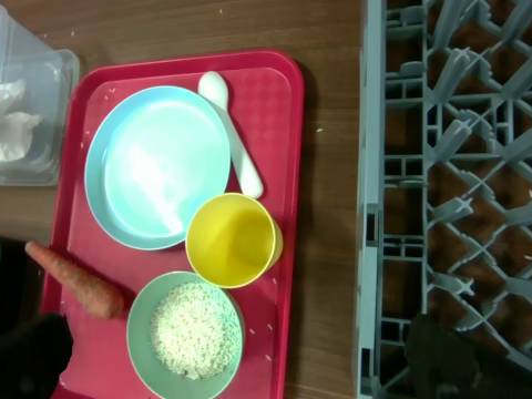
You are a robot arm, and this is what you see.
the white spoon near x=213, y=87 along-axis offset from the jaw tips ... 13 in
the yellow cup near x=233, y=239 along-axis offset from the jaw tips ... 9 in
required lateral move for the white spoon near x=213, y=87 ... left
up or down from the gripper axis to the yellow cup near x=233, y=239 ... down
